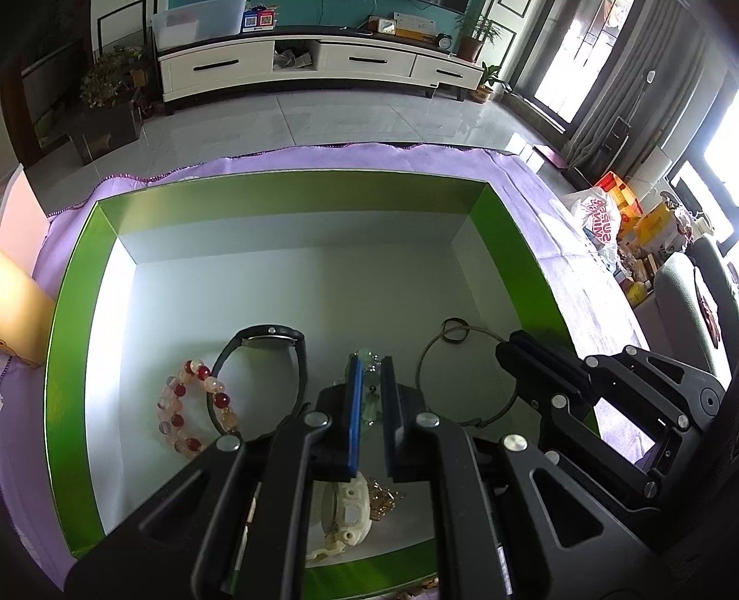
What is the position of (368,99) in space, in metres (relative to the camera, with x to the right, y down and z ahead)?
(-0.004, -1.121, 1.371)

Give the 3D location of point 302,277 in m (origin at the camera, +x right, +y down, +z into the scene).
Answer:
(-0.047, -0.010, 0.195)

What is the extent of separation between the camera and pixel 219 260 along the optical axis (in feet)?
0.61

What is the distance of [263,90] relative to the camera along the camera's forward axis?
1184 mm

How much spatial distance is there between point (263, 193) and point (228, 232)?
4.2 cm

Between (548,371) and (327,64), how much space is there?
1.68 m

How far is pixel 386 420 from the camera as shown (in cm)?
8.3

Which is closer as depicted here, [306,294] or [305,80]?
[306,294]

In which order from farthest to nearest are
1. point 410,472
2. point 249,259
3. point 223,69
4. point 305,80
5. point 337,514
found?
point 305,80 > point 223,69 > point 249,259 > point 337,514 > point 410,472

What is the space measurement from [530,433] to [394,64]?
183.4 cm

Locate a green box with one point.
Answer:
(69, 323)

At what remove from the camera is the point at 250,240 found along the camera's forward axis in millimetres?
185

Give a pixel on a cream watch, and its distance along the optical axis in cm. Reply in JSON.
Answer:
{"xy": [344, 513], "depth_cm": 9.2}

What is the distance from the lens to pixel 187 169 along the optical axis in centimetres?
23.0

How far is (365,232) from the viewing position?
207 mm

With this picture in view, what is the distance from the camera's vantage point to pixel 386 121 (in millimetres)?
1246

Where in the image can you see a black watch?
(270, 341)

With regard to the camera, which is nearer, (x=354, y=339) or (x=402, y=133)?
(x=354, y=339)

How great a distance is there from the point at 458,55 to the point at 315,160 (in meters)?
2.08

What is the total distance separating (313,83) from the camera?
1.26 metres

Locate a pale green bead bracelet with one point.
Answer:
(369,387)
